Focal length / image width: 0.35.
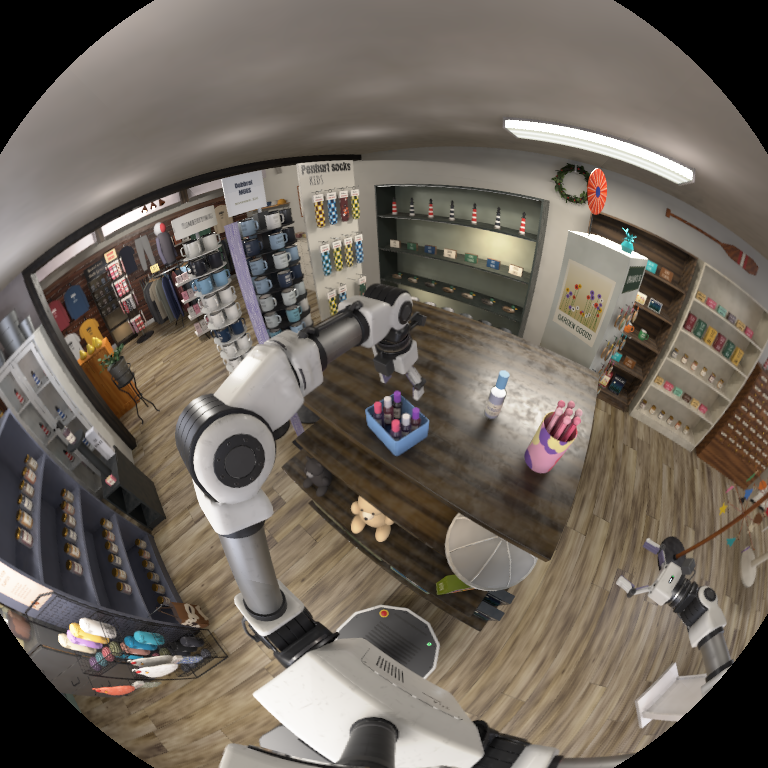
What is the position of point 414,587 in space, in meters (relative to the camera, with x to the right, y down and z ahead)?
(0.172, 1.147, 1.214)

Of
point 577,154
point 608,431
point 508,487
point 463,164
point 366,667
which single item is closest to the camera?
point 366,667

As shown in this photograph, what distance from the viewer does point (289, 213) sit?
1.410m

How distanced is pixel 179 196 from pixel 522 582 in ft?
23.024

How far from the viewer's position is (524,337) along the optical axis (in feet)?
9.974

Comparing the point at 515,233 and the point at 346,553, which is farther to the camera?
the point at 515,233

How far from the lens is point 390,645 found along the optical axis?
3.034ft

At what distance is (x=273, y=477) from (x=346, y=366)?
1485 mm

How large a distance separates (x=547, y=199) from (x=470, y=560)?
3.033 metres

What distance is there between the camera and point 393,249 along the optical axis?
3.146 m

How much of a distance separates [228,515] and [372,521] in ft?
3.431

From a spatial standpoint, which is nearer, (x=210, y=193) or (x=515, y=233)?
(x=515, y=233)

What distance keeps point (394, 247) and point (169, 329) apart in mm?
4806

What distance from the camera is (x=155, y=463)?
6.655 feet

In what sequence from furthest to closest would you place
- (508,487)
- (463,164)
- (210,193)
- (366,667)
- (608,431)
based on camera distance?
(210,193) → (463,164) → (608,431) → (508,487) → (366,667)

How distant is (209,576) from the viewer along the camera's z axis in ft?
4.343

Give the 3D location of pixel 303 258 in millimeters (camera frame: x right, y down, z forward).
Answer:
(-1456, -2270, 4371)

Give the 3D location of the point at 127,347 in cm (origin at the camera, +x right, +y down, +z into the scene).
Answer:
(-574.5, -81.7, 405.9)

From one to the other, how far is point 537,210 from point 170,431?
4624mm

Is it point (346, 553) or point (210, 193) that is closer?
point (346, 553)

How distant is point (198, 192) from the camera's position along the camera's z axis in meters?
3.385

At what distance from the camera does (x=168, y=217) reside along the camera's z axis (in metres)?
3.934

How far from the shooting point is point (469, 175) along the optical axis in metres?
2.272
